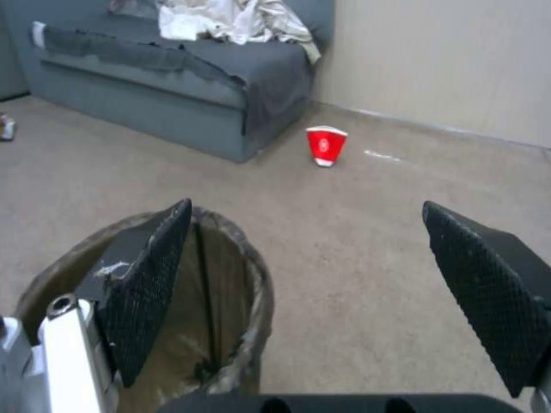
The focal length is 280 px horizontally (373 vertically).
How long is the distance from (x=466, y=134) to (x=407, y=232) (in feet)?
2.78

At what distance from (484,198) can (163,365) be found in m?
1.08

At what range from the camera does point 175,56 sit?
3.224 feet

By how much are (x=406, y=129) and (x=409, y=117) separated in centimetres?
9.9

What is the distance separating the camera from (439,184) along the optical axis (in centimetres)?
102.4

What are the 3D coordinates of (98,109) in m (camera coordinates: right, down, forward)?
(-0.828, -0.370, 1.309)

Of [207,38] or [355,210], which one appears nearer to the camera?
[355,210]

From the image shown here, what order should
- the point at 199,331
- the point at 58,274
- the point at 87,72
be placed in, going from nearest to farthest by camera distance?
the point at 58,274 < the point at 199,331 < the point at 87,72

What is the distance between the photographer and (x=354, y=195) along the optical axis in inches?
37.44

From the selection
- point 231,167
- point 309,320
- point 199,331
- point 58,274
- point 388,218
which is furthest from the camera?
point 231,167

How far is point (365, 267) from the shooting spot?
0.72m

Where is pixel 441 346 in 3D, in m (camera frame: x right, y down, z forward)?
(0.339, 0.202, 0.566)

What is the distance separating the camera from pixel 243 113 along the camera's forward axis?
93.9 centimetres

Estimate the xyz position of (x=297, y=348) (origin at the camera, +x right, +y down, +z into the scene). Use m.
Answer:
(0.044, 0.195, 0.543)

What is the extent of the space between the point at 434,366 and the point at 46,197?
1.12 m

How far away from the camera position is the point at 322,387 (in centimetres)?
49.0

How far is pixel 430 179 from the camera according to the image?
3.443 feet

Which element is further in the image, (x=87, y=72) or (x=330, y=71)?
(x=330, y=71)

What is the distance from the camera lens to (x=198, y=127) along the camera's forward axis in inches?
42.56

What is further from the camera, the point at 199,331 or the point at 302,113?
the point at 302,113

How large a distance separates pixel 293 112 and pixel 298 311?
884 mm

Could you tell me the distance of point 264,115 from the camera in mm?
1039

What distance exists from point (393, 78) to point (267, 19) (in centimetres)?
67.3
